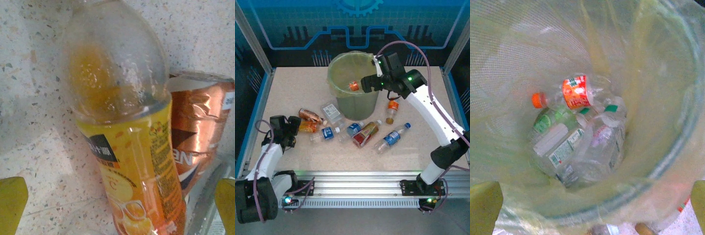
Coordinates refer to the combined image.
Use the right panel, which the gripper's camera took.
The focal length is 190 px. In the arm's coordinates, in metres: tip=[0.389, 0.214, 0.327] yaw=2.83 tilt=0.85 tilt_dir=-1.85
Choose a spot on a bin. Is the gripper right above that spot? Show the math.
Bin: pixel (690, 123)
Spot straight below the gripper: (597, 192)
Offset right in the image ~ 0.065 m
Offset up in the image ~ 0.044 m
Image right, in the arm's axes = (cos(yaw), sin(yaw)) = (cos(2.83), sin(2.83)) = (-0.952, 0.307)
Image up, in the arm's axes = (-sin(yaw), cos(yaw)) = (-0.307, -0.952)
Move = offset right * image right + offset up * image up = 0.065 * (-0.952, 0.307) + 0.044 * (-0.307, -0.952) = (-0.075, -0.022) m
Target = tip + move = (0.389, 0.214) + (-0.075, -0.022) = (0.314, 0.192) m
Distance to move = sqrt((-0.075)**2 + (-0.022)**2) = 0.078 m
Lined up (within 0.02 m)? 0.078 >= 0.02, so no
